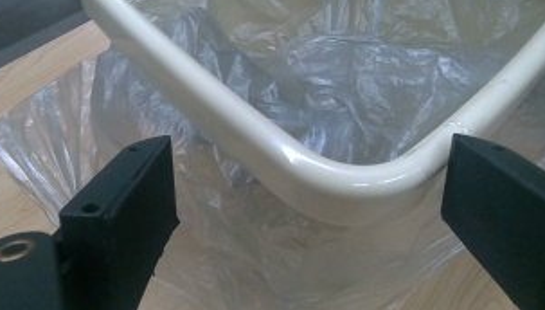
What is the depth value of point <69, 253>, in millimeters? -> About 66 millimeters.
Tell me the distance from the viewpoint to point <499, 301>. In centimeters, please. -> About 22.9 centimeters.
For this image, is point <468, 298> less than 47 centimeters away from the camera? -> Yes.
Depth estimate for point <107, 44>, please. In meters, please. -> About 0.408 meters.
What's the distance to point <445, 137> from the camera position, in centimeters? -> About 10.0 centimeters.
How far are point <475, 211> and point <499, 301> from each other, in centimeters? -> About 18.2 centimeters.
